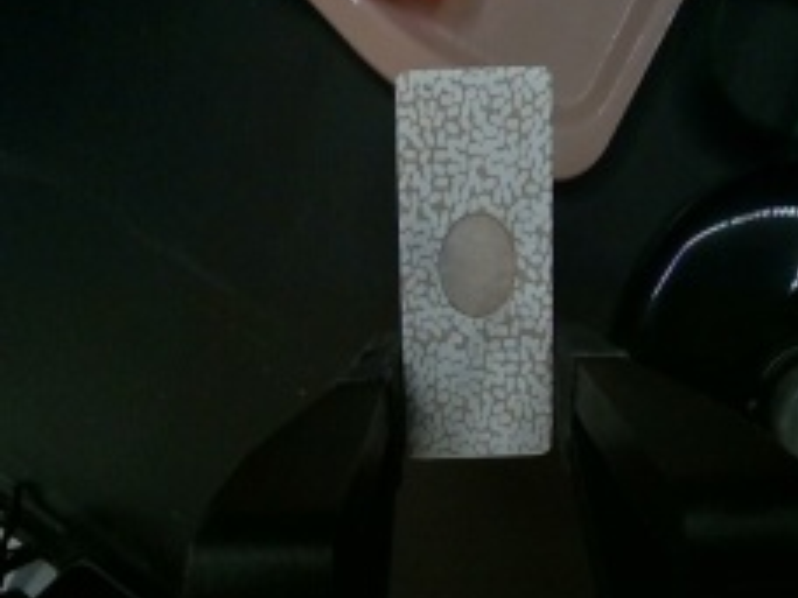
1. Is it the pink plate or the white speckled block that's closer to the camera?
The white speckled block.
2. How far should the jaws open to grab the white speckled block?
Roughly 0.034 m.
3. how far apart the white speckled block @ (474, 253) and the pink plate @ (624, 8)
Roughly 0.096 m.
